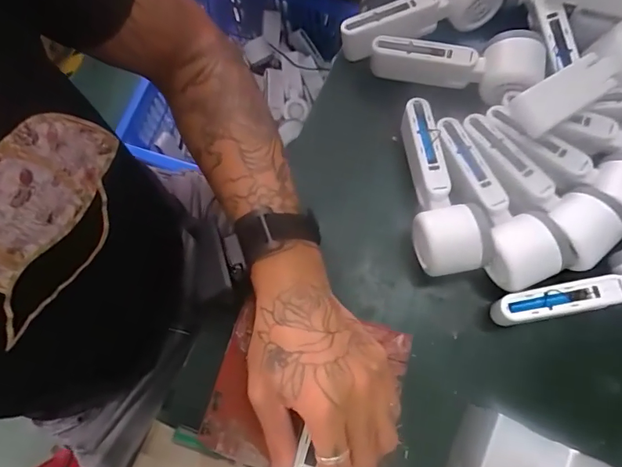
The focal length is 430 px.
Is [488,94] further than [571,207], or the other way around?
[488,94]

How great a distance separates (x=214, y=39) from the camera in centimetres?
34.4

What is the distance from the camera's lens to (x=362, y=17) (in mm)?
426

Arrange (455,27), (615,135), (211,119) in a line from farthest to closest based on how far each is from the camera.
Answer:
(455,27), (615,135), (211,119)

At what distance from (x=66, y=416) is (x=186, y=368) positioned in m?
0.20

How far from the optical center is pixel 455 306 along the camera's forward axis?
395mm

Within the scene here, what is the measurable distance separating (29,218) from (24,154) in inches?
1.62

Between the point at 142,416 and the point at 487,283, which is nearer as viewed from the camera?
the point at 487,283

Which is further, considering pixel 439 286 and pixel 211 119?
pixel 439 286

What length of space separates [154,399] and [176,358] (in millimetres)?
52

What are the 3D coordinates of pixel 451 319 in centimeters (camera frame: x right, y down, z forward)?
(12.8, 7.8, 39.4)

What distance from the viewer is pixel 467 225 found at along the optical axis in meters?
0.36

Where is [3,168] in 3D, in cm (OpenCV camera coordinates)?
(-17.5, -3.7, 24.6)

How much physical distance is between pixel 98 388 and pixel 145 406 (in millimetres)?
58

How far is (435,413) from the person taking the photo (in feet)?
1.23

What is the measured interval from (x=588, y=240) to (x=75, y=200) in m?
0.41

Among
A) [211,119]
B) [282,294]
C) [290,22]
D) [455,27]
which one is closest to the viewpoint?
[282,294]

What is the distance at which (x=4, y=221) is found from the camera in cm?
26.0

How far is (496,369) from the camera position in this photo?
0.38m

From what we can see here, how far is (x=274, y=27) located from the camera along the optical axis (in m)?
0.94

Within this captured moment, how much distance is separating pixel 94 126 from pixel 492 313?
357mm

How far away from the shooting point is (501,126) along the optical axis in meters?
0.40

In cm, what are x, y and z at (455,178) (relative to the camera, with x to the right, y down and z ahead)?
(12.8, -4.9, 38.3)
